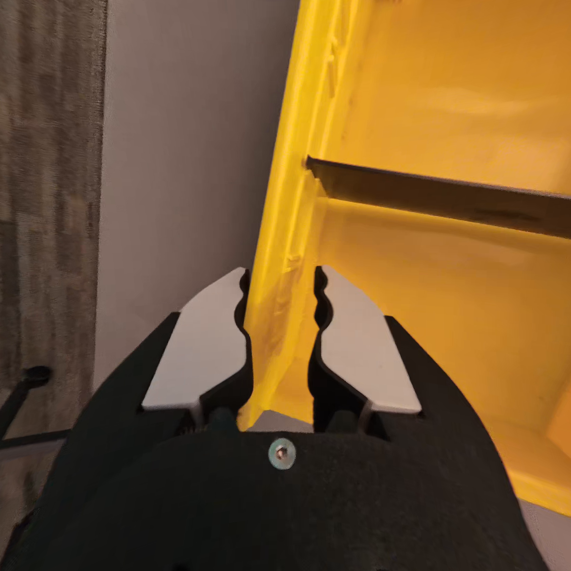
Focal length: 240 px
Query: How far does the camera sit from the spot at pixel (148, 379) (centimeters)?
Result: Approximately 6.8 cm
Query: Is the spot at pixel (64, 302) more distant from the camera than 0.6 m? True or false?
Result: True
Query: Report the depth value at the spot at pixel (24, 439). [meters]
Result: Approximately 0.878 m
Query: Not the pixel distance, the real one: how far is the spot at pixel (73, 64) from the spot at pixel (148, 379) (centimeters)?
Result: Approximately 164.6 cm
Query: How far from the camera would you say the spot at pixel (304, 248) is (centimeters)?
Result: Approximately 14.9 cm
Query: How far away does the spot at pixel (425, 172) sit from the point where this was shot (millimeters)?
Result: Approximately 165 mm
